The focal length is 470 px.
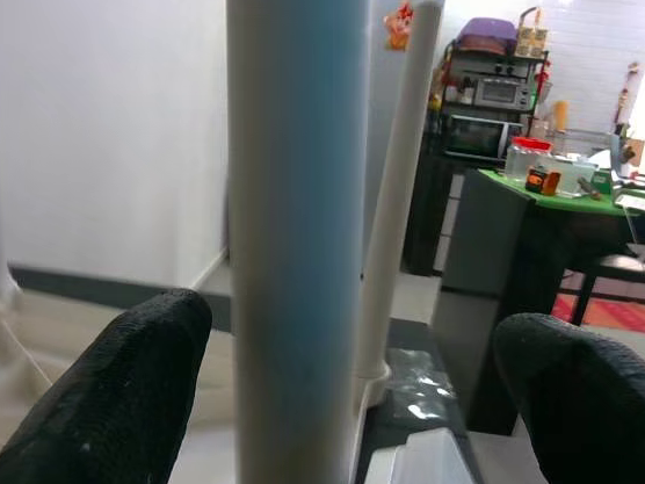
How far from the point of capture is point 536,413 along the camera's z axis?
82 millimetres

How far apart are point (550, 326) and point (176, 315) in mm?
69

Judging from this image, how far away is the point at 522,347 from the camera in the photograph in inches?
3.53

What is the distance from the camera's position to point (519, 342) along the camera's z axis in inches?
3.58

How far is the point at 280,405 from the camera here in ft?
0.311

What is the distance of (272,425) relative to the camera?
0.315 ft

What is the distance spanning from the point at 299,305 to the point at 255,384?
19 mm

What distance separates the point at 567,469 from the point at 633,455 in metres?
0.015

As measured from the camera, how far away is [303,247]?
9.2 centimetres

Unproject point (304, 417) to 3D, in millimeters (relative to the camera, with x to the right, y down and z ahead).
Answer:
(-4, 36, 97)

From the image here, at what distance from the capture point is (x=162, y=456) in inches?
2.81

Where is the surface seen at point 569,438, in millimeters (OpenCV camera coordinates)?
(39, 31, 74)

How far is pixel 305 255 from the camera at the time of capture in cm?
9.2

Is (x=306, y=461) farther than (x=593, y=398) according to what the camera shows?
Yes

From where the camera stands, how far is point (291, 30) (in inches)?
3.17

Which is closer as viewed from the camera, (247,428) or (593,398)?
(593,398)

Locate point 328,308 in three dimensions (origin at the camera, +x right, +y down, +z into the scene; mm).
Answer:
(1, 13, 94)
